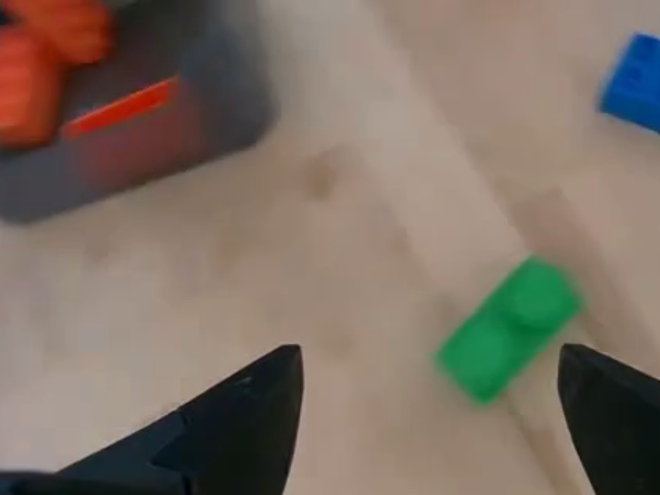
The object referred to as the small green studded plastic brick is roughly 2.3 in long.
Width-wise, the small green studded plastic brick comes in at 1.1 in.
The distance from the camera to the small green studded plastic brick is 7.7 in.
